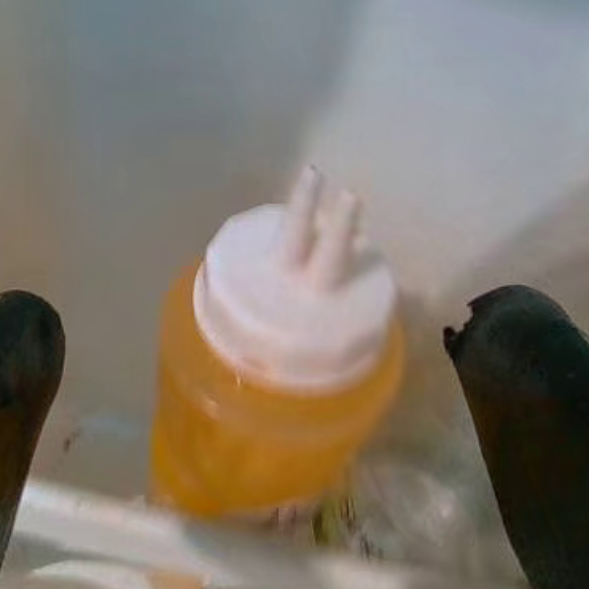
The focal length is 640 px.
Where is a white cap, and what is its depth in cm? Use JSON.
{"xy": [295, 293], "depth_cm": 10.0}
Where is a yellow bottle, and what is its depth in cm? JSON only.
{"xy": [280, 339], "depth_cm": 9.8}
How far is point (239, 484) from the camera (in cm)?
11.8
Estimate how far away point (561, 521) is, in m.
0.076
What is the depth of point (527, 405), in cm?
8.2
